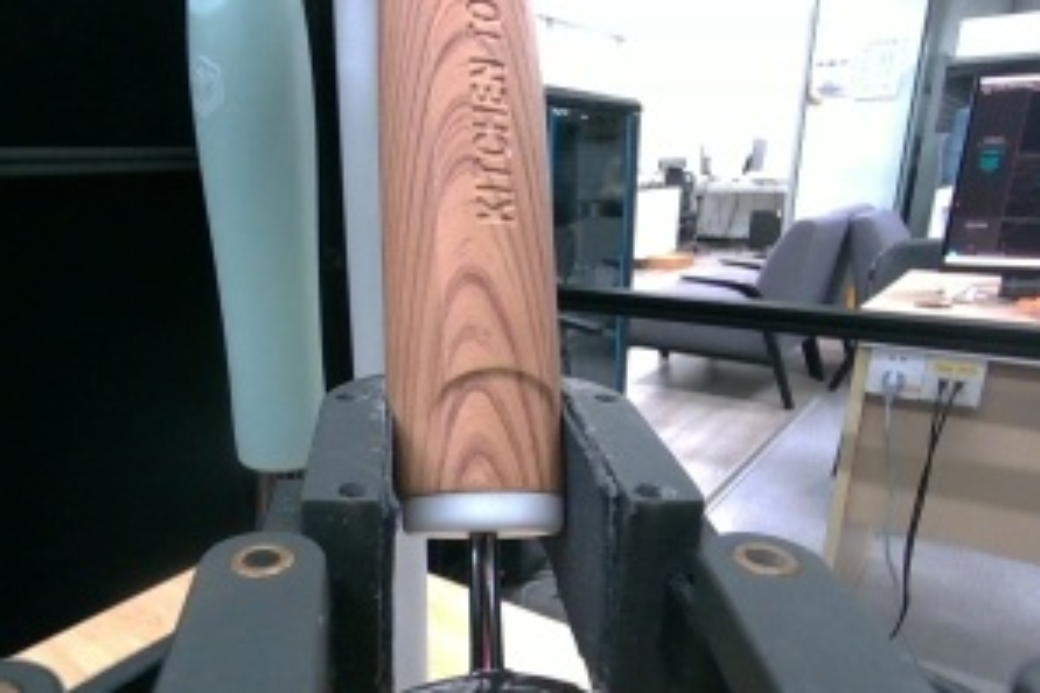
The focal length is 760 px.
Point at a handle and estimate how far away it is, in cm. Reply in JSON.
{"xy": [467, 176], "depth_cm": 10.0}
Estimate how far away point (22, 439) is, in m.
1.207
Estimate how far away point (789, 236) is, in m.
3.052
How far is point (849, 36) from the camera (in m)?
3.679
